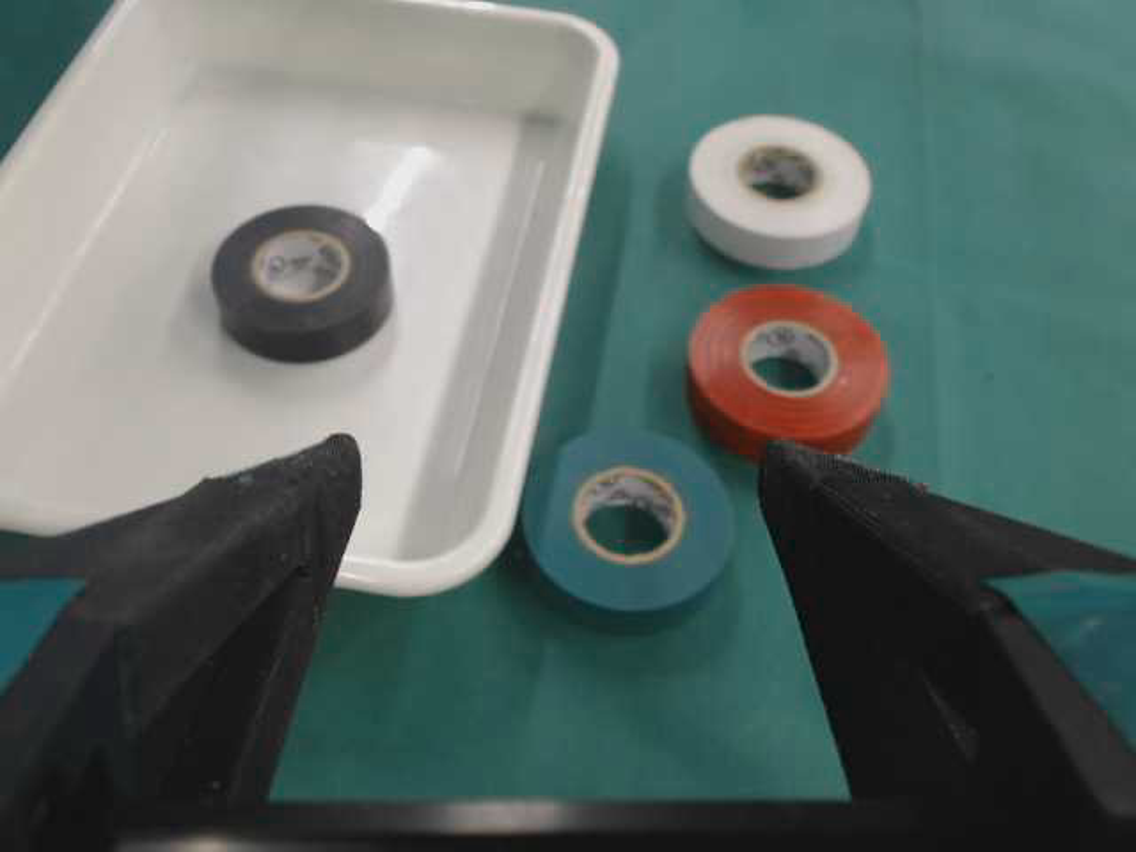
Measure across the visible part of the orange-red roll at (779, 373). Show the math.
Physical size ≈ 7.2 cm
Edges: (689, 373), (888, 373)
Size in the image = 888 − 689 = 199 px
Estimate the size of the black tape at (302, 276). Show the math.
Physical size ≈ 6.3 cm
Edges: (216, 296), (389, 271)
Size in the image = √((389 − 216)² + (296 − 271)²) = 175 px
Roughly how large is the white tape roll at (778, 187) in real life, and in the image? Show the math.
Physical size ≈ 7.5 cm
Edges: (689, 192), (870, 192)
Size in the image = 870 − 689 = 181 px
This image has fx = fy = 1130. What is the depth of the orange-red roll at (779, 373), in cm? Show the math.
Depth = focal length × physical size / size in the image = 1130 × 7.2 / 199 = 40.9 cm
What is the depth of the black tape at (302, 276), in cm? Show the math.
Depth = focal length × physical size / size in the image = 1130 × 6.3 / 175 = 40.7 cm
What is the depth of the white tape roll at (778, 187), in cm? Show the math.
Depth = focal length × physical size / size in the image = 1130 × 7.5 / 181 = 46.8 cm
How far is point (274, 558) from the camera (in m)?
0.12
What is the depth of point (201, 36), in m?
0.52
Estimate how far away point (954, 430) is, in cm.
41.8
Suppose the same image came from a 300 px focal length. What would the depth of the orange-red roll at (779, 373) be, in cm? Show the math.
Depth = focal length × physical size / size in the image = 300 × 7.2 / 199 = 10.9 cm
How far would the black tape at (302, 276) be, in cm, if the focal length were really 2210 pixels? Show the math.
Depth = focal length × physical size / size in the image = 2210 × 6.3 / 175 = 79.6 cm
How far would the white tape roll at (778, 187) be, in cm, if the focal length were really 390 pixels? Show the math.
Depth = focal length × physical size / size in the image = 390 × 7.5 / 181 = 16.2 cm
